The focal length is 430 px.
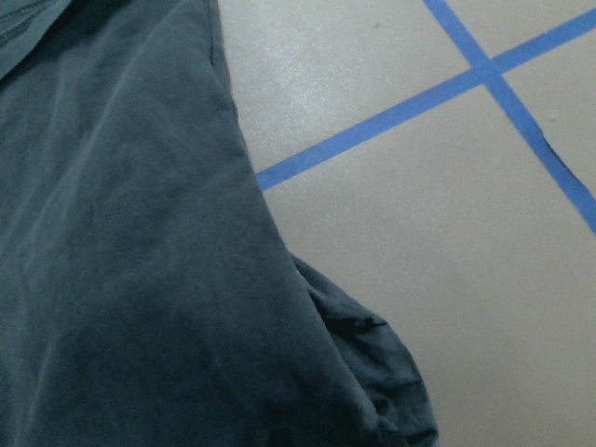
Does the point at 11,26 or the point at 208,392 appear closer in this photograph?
the point at 208,392

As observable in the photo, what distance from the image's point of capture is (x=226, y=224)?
7.10 inches

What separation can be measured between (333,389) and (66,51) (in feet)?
0.72

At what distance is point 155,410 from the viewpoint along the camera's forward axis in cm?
17.1

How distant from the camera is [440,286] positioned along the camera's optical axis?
0.19 m

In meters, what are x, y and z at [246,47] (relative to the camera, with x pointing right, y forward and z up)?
(-0.029, 0.236, 0.095)

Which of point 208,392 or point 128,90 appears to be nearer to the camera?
point 208,392

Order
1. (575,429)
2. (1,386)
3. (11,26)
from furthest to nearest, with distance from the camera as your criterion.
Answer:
(11,26), (1,386), (575,429)

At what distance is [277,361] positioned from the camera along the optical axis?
6.59 inches

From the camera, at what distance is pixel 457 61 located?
0.22 meters

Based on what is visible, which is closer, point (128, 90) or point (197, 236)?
point (197, 236)

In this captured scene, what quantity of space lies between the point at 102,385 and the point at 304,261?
0.10 metres

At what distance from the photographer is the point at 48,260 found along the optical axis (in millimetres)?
187

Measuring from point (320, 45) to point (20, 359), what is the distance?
0.21 metres

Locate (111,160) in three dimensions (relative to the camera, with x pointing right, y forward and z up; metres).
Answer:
(-0.084, 0.191, 0.027)

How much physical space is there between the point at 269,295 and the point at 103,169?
9.4 centimetres

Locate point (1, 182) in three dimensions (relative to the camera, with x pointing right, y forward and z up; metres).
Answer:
(-0.152, 0.219, 0.020)

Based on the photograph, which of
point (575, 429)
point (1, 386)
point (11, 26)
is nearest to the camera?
point (575, 429)

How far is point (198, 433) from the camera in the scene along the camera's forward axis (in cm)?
17.0

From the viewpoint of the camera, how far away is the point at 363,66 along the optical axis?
0.736 feet

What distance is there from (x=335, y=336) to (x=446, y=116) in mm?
119

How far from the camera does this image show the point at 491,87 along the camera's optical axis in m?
0.21
